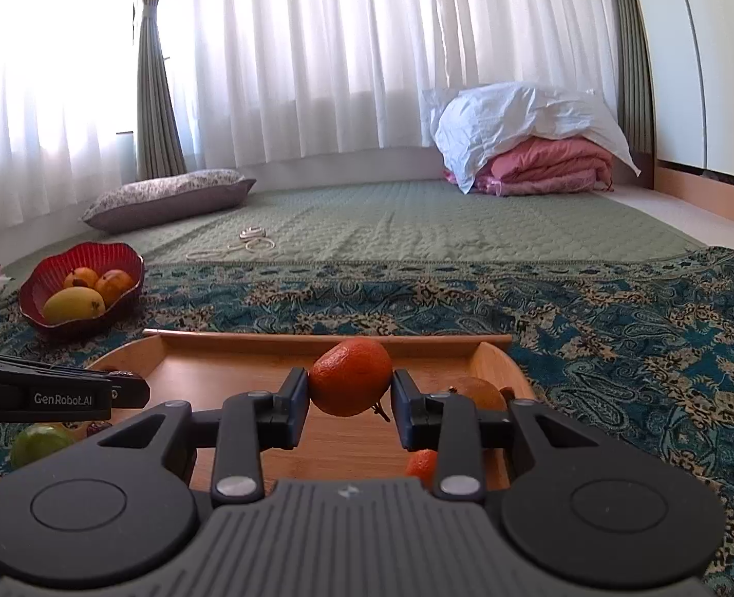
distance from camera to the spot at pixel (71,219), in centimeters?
115.0 centimeters
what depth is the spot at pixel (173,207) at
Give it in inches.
48.1 inches
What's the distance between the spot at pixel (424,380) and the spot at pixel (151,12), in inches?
78.8 inches
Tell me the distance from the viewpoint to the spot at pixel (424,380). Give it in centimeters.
30.8 centimeters
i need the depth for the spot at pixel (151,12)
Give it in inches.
48.3 inches
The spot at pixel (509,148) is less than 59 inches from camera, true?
yes
